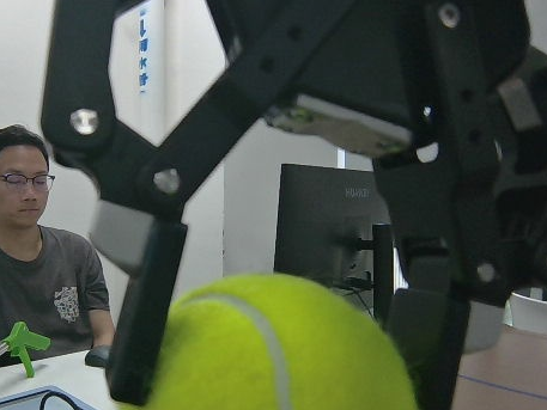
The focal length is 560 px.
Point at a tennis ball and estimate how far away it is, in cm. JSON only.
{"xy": [281, 404], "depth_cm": 10.7}
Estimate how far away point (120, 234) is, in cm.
11.4
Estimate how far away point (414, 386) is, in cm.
13.9
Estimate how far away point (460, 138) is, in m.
0.12
